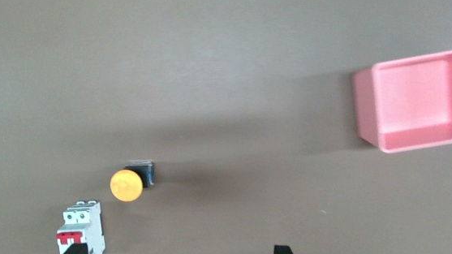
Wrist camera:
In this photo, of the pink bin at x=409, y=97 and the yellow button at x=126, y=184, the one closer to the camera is the yellow button.
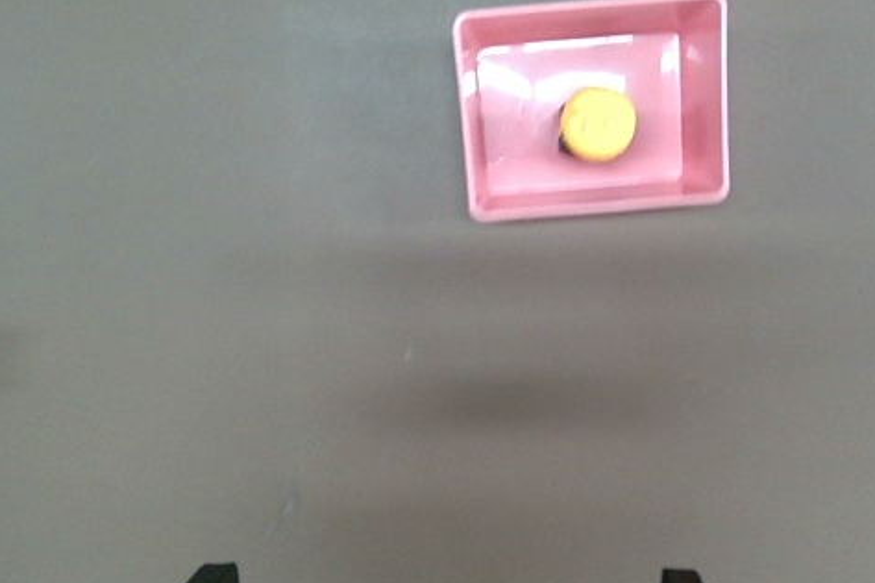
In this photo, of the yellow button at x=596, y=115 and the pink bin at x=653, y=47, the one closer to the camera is the yellow button.
